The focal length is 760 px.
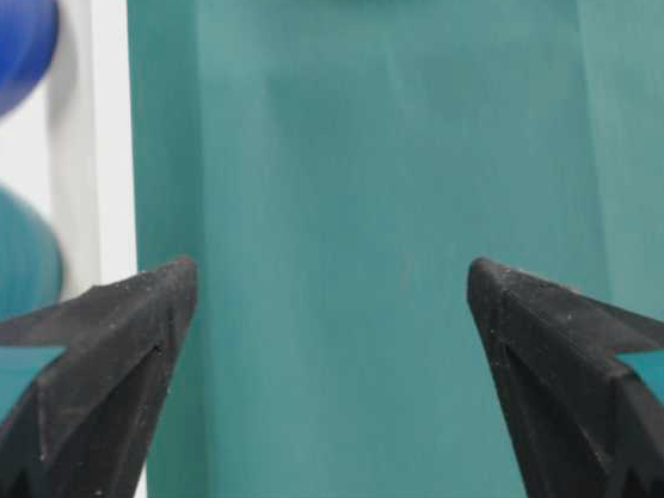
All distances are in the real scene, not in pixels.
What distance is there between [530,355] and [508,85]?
154 mm

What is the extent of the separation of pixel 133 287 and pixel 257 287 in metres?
0.119

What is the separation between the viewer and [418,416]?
0.251 m

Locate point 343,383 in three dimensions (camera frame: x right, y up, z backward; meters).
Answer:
(0.004, -0.045, -0.252)

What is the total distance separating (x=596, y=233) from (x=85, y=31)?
0.619ft

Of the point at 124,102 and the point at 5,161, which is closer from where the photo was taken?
the point at 124,102

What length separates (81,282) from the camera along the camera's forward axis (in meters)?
0.255

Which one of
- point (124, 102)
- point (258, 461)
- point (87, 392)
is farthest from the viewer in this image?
point (258, 461)

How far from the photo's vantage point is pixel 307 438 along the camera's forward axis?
251 millimetres

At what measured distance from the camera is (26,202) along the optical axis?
24.9 centimetres

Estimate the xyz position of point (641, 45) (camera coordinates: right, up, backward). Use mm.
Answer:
(105, 69, -260)

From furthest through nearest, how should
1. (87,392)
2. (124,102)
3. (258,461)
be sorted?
(258,461) > (124,102) > (87,392)

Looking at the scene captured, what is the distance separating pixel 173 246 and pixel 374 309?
0.071m

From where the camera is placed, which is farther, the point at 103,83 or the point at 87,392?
the point at 103,83

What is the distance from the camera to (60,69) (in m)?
0.263

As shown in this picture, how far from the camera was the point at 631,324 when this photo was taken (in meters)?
0.118

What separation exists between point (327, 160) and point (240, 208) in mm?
34

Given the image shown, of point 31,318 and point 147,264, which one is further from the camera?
point 147,264

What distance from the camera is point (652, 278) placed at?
0.253 metres

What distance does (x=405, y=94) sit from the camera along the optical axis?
26.1 centimetres

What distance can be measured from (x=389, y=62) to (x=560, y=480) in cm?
17.2

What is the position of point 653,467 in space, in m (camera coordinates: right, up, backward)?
(0.037, -0.025, -0.088)

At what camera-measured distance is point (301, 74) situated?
0.262 m
